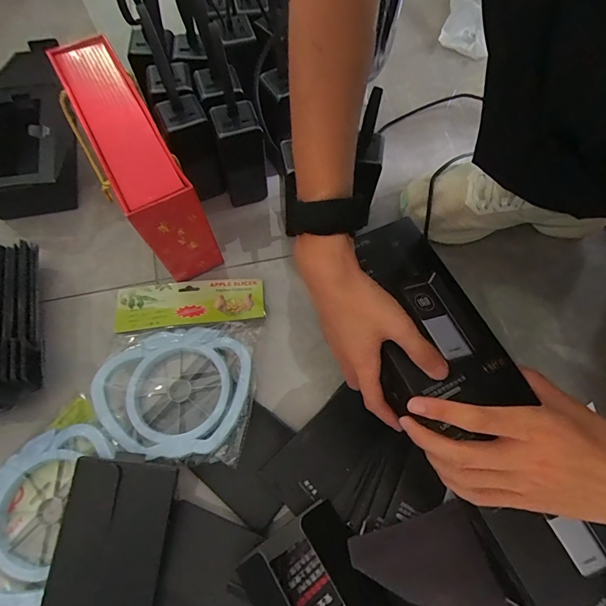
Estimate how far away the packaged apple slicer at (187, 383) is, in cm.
43.1
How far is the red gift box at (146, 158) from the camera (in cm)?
46.1
